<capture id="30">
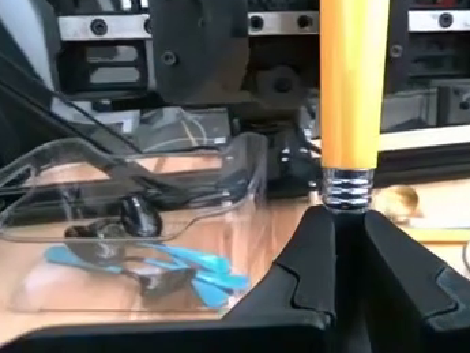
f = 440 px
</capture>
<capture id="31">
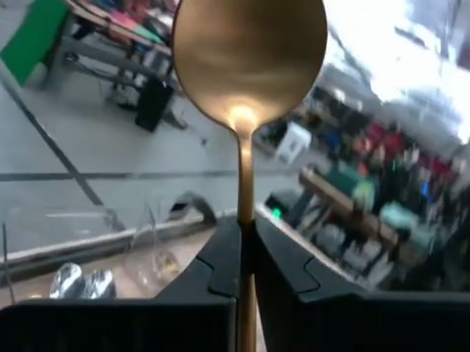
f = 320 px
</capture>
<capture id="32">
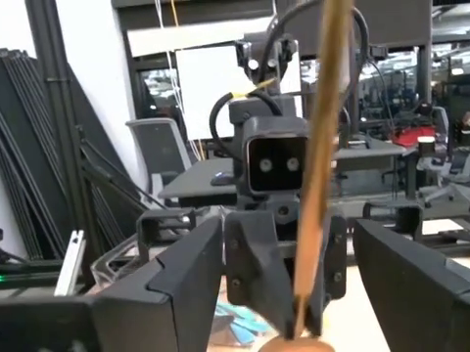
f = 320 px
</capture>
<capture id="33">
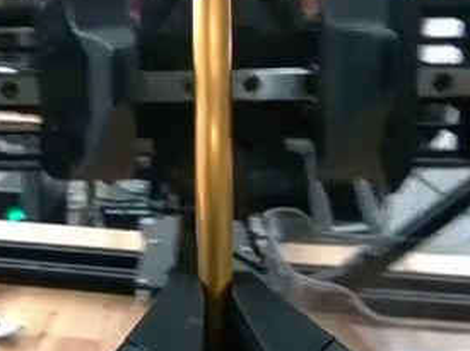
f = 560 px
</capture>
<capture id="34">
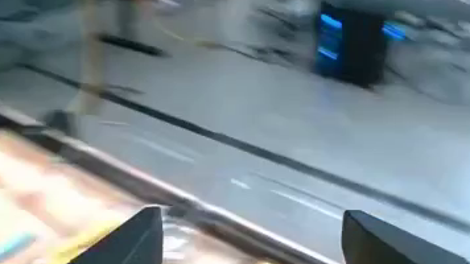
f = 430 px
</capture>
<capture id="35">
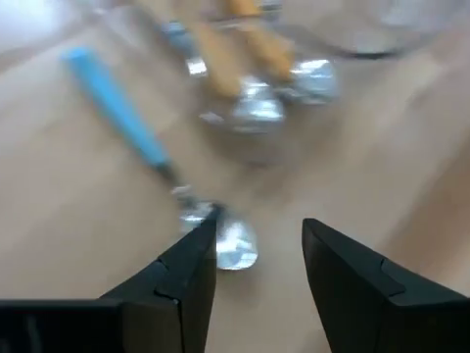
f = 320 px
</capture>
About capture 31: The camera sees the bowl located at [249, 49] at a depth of 106 millimetres.
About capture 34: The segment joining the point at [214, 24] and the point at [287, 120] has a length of 1831 millimetres.
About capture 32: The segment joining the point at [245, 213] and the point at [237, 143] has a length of 94 millimetres.
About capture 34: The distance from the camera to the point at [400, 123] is 2463 millimetres.
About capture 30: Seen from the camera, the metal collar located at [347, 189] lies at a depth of 99 millimetres.
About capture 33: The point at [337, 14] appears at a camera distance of 166 millimetres.
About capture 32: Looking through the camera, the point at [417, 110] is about 2444 millimetres away.
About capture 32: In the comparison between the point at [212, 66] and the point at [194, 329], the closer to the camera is the point at [194, 329].
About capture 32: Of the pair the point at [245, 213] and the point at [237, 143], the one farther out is the point at [237, 143].
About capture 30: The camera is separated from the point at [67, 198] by 545 millimetres.
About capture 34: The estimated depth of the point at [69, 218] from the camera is 494 millimetres.
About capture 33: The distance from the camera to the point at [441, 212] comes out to 552 millimetres.
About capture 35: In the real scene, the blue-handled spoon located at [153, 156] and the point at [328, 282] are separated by 123 millimetres, point to point.
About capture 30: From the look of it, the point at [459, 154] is 577 millimetres from the camera.
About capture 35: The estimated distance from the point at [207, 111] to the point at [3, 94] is 116 millimetres.
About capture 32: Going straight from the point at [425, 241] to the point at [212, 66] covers 2754 millimetres.
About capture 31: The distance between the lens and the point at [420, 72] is 4234 millimetres.
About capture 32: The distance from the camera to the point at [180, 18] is 3108 millimetres.
